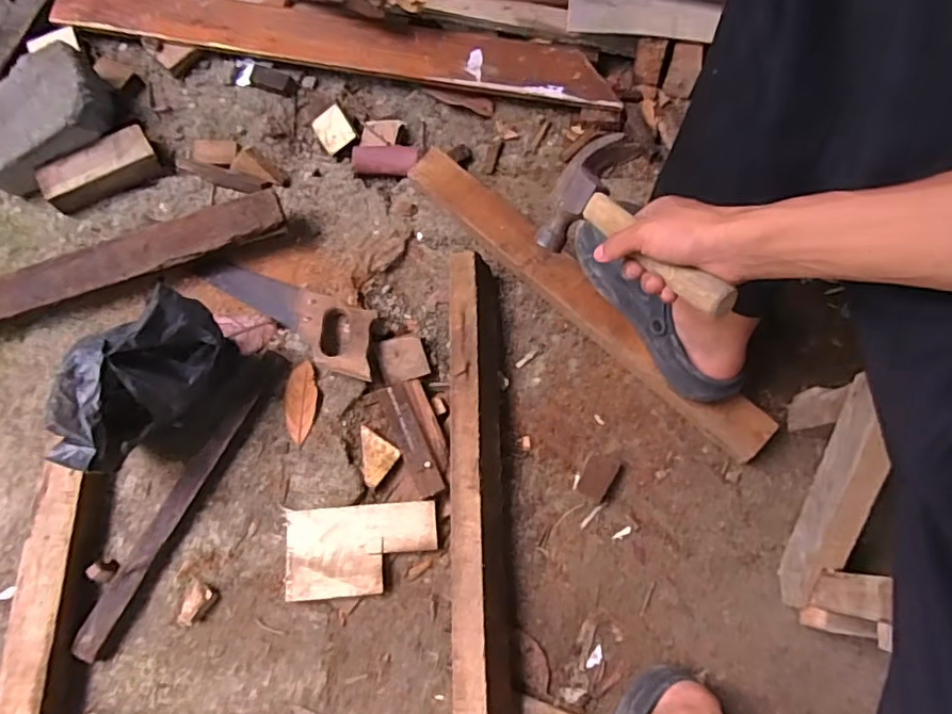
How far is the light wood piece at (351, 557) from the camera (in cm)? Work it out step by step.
Edges: (285, 554), (438, 544)
True size ≈ 18.1 cm
Size in the image = √((438 − 285)² + (554 − 544)²) = 153 px
Focal length ≈ 610 px
Distance from the camera = focal length × true size ÷ size in the image = 610 × 18.1 ÷ 153 = 72.2 cm
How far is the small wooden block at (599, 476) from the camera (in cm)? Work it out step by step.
Edges: (614, 455), (590, 501)
True size ≈ 6.4 cm
Size in the image = √((614 − 590)² + (501 − 455)²) = 52 px
Distance from the camera = focal length × true size ÷ size in the image = 610 × 6.4 ÷ 52 = 75.1 cm
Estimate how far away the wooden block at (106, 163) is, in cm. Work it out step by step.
Edges: (41, 196), (153, 148)
True size ≈ 17.7 cm
Size in the image = √((153 − 41)² + (196 − 148)²) = 122 px
Distance from the camera = focal length × true size ÷ size in the image = 610 × 17.7 ÷ 122 = 88.5 cm
